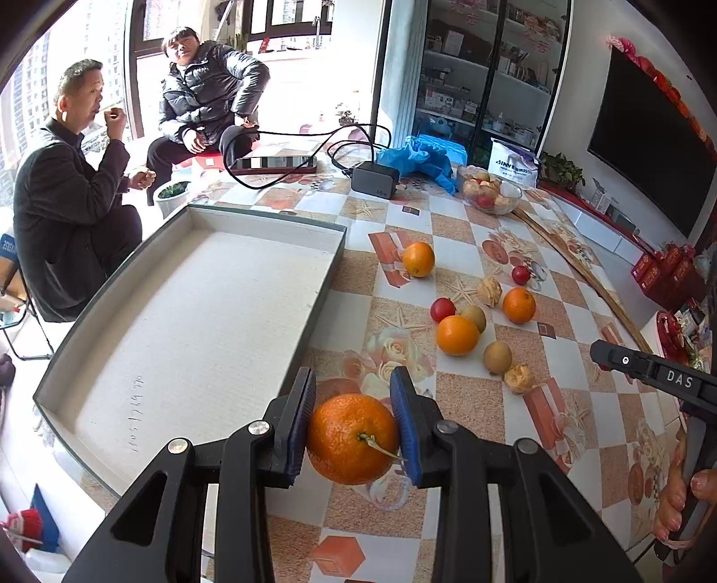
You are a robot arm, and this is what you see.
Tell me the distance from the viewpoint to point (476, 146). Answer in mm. 1504mm
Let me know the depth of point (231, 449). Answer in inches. 2.5in
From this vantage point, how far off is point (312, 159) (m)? 0.464m
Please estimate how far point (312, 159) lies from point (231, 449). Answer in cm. 51.0cm
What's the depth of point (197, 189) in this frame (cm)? 100.0cm
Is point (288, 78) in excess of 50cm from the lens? Yes
